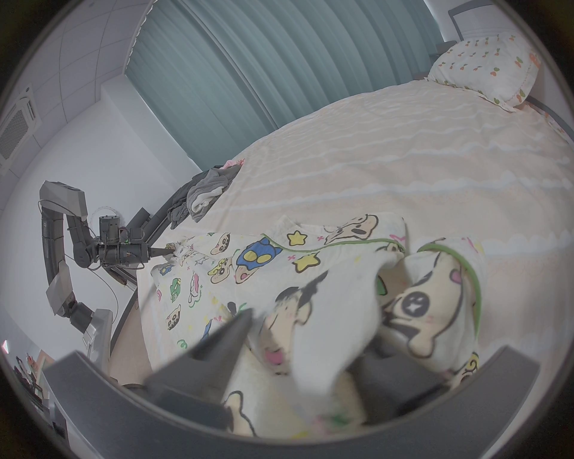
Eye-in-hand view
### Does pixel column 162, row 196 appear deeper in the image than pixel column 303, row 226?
Yes.

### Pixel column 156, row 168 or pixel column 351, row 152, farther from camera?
pixel column 156, row 168

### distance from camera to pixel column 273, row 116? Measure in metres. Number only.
1.33

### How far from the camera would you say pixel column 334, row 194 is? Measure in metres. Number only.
0.20

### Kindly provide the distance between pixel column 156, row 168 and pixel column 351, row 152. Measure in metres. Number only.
2.71

